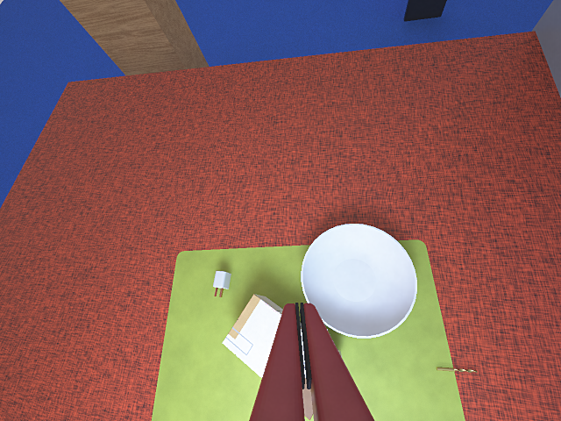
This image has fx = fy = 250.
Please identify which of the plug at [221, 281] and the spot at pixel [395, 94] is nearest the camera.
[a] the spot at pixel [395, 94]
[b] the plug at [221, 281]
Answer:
[b]
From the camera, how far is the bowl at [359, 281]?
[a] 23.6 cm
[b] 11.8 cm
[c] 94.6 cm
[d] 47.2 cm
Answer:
[d]
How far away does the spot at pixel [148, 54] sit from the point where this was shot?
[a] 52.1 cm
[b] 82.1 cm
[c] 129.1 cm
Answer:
[c]
